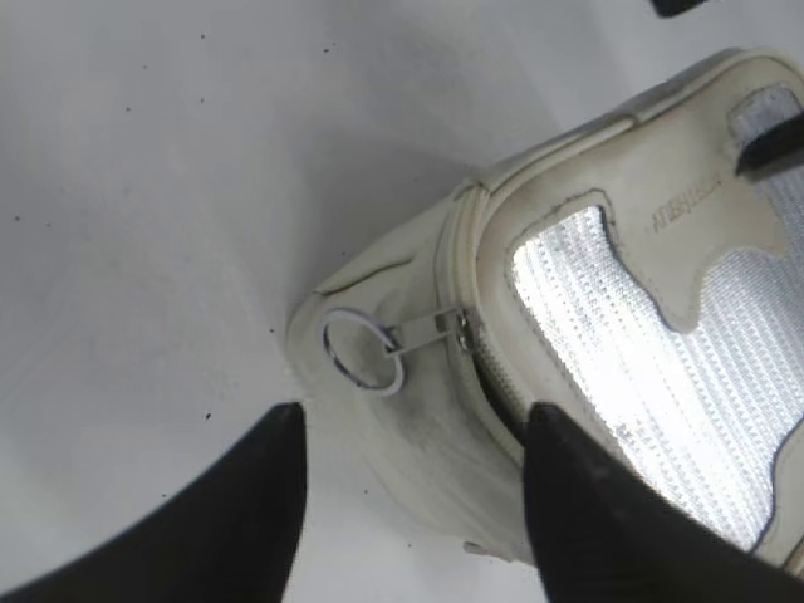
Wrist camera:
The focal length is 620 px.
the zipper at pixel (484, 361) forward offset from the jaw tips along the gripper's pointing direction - 0.034 metres
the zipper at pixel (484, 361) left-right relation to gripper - Right
